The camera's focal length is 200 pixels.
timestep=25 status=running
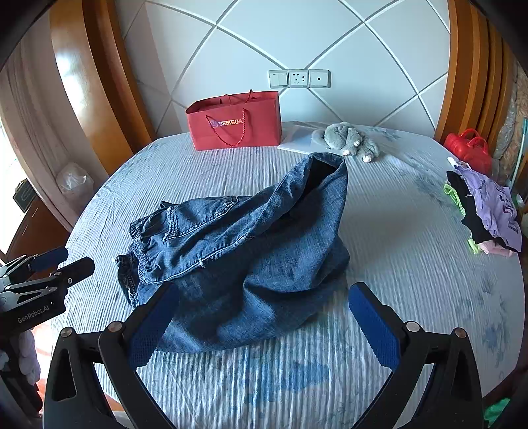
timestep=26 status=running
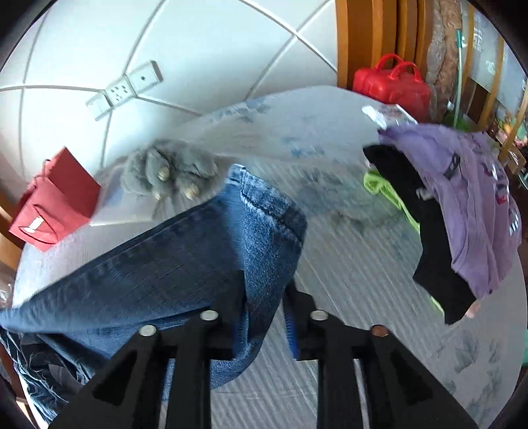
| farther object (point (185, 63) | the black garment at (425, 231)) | Point (185, 63) |
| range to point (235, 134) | 32.1 centimetres |
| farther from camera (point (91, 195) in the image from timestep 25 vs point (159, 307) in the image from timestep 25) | Point (91, 195) in the image from timestep 25 |
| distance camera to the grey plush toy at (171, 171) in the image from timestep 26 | 24.3 centimetres |
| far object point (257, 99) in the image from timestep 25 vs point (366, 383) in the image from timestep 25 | Point (257, 99) in the image from timestep 25 |
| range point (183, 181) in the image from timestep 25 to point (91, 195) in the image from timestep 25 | 110.6 centimetres |
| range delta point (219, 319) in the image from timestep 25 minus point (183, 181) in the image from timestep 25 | -23.8 centimetres |
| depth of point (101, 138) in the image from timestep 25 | 75.2 centimetres |
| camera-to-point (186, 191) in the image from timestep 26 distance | 25.0 centimetres |
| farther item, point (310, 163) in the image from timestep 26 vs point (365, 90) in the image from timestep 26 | Point (365, 90) in the image from timestep 26 |
